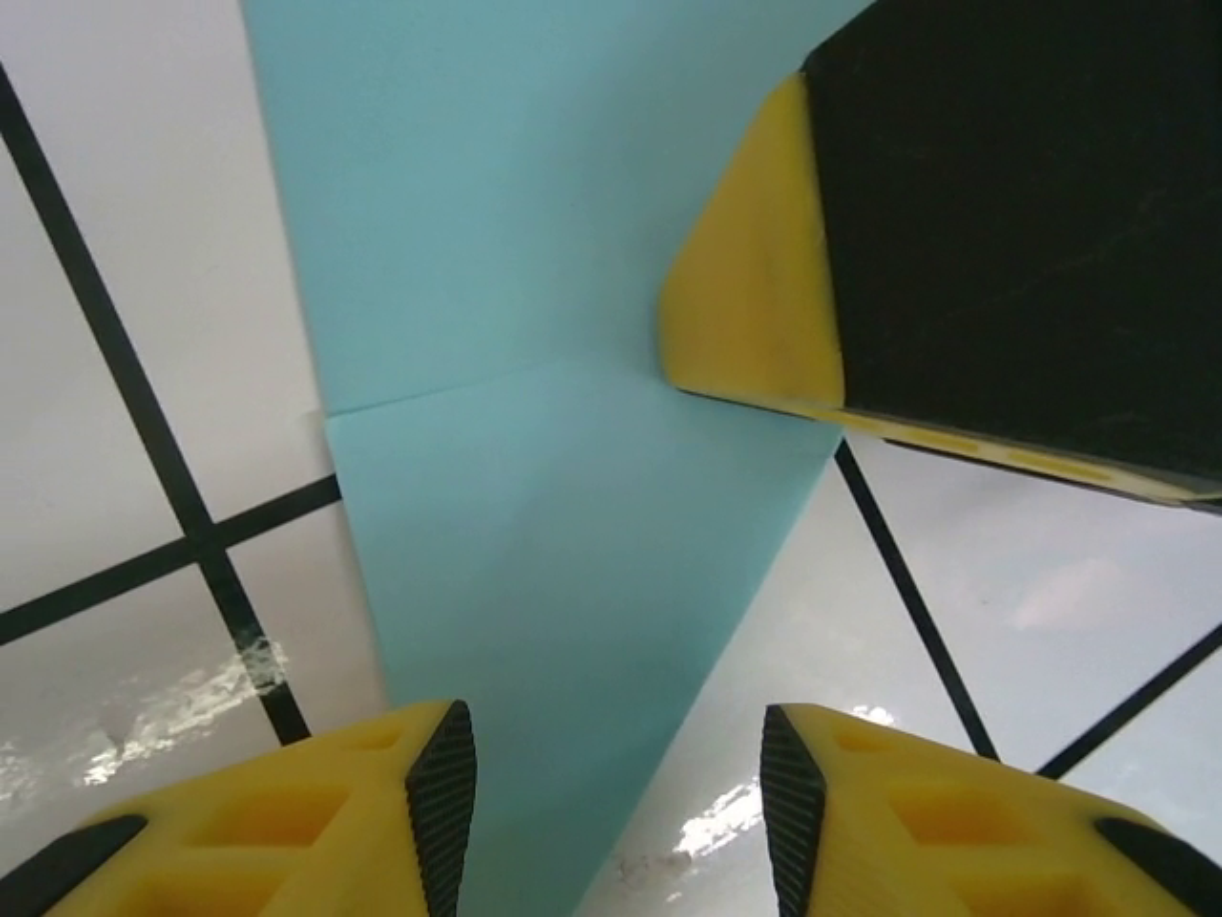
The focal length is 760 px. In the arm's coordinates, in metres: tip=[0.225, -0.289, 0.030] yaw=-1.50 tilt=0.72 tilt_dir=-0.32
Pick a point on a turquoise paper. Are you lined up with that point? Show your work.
Turquoise paper: pixel (499, 170)
Spot straight below the gripper: (569, 714)
Gap right in the image ≈ -0.014 m
Gap up in the image ≈ 0.088 m
Image right, in the arm's axes = (cos(yaw), sin(yaw)) = (cos(-1.50), sin(-1.50)) = (0.071, -0.997)
Image up, in the arm's axes = (-sin(yaw), cos(yaw)) = (0.997, 0.071)
Move = gap right × image right + gap up × image up = -0.014 × (0.071, -0.997) + 0.088 × (0.997, 0.071) = (0.087, 0.020) m
Target = tip + move = (0.225, -0.289) + (0.087, 0.020) = (0.312, -0.269) m
Distance to move = √(0.087² + 0.020²) = 0.089 m
Lined up (within 0.02 m)? 0.089 ≥ 0.02, so no
